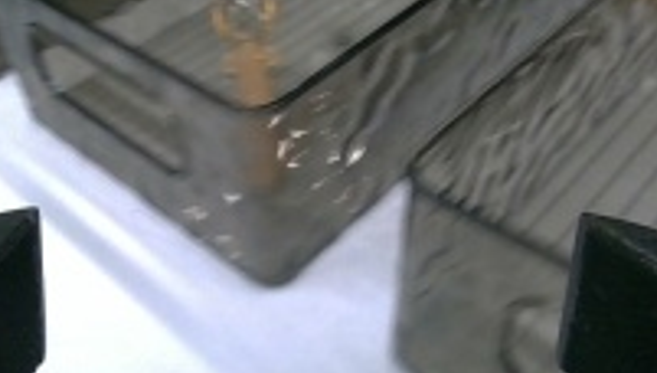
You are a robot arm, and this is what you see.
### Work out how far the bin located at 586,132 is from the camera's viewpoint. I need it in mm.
approximately 291 millimetres

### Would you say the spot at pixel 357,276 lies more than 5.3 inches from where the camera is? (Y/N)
Y

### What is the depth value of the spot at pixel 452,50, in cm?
approximately 25.2 centimetres

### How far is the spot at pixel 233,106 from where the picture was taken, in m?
approximately 0.184 metres

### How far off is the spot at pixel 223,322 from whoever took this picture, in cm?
approximately 22.5 centimetres

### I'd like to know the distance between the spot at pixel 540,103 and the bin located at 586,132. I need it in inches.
approximately 2.9 inches

